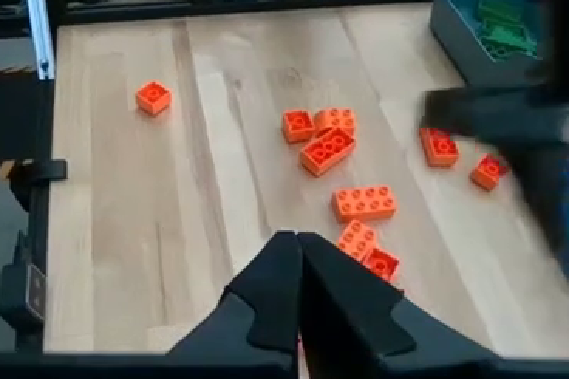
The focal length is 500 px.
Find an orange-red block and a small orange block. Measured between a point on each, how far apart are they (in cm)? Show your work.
Orange-red block: at (442, 158), depth ≈ 59.9 cm
Small orange block: at (367, 203), depth ≈ 55.1 cm
Difference across the image ≈ 11.3 cm
Depth difference = 59.9 - 55.1 = 4.8 cm
Total distance = sqrt(difference across the image^2 + depth difference^2) = sqrt(11.3^2 + 4.8^2) = 12.3 cm
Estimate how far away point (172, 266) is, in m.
0.509
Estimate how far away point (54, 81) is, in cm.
65.2
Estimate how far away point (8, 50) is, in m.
1.892
